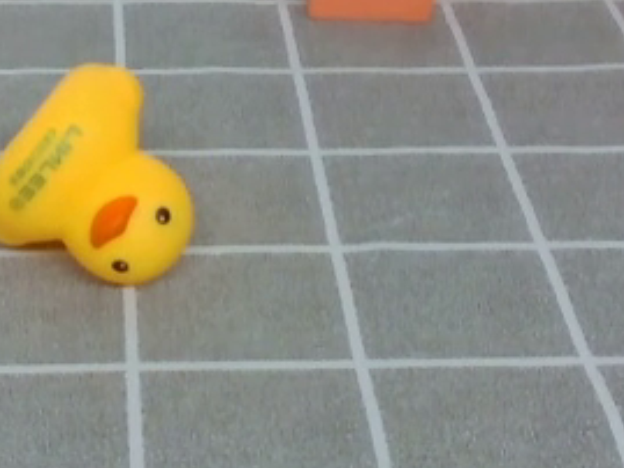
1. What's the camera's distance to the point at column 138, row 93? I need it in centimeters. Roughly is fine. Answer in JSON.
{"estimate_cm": 32}
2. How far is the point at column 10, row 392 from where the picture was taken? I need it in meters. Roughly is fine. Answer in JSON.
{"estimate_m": 0.29}
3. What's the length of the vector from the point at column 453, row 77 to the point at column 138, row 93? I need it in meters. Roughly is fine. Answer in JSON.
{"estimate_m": 0.11}
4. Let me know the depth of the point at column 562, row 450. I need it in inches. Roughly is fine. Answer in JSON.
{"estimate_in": 11}
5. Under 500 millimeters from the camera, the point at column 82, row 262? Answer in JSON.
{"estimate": true}
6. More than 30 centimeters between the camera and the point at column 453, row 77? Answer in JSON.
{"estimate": true}
